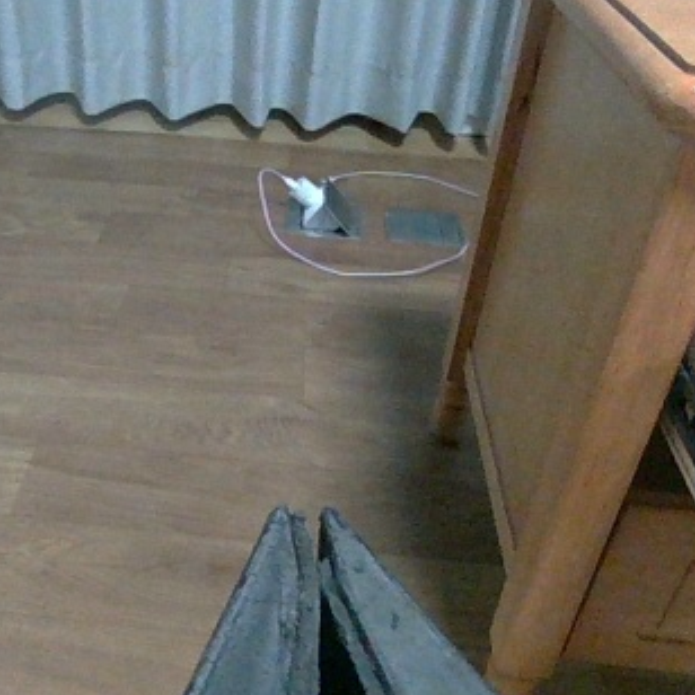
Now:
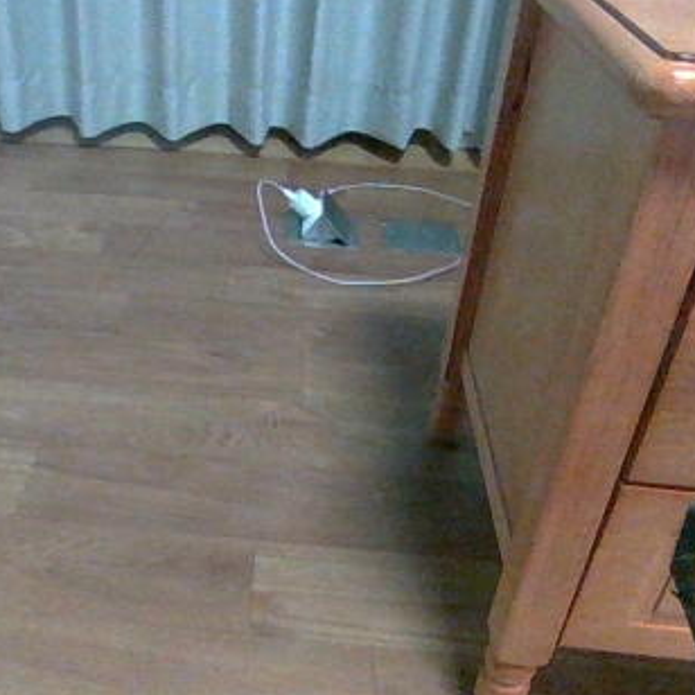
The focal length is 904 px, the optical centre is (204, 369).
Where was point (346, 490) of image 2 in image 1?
[347, 490]
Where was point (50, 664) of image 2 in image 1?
[47, 670]
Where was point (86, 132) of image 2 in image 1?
[89, 108]
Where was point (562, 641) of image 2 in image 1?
[566, 654]
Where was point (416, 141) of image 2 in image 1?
[419, 124]
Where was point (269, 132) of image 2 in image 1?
[271, 113]
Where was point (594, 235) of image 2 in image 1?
[606, 248]
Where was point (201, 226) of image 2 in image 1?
[202, 214]
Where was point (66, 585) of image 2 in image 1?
[63, 587]
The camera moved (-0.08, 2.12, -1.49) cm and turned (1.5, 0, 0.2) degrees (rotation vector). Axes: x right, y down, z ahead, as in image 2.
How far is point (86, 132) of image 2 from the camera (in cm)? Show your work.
In image 1: (89, 108)
Lens distortion: small
Corrected for the turn = (89, 108) rotated by (-1.5, 0, -0.2) degrees = (89, 134)
Parallax in x = 89 − 86 = 3 px, too small to triangulate
Depth ≈ 181.3 cm
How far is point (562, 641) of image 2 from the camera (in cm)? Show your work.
In image 1: (566, 654)
Lens distortion: small
Corrected for the turn = (566, 654) rotated by (-1.5, 0, -0.2) degrees = (570, 679)
Parallax in y = 679 − 641 = 38 px
Pixels from centre = 679 − 369 = 310 px
Depth = (focal length × move down − pixels from centre × move ahead) ÷ parallax = (904 × 2.12 − 310 × (-1.49)) ÷ 38 = (1916.48 − (-461.9)) ÷ 38 = 2378.38 ÷ 38 = 62.6 cm
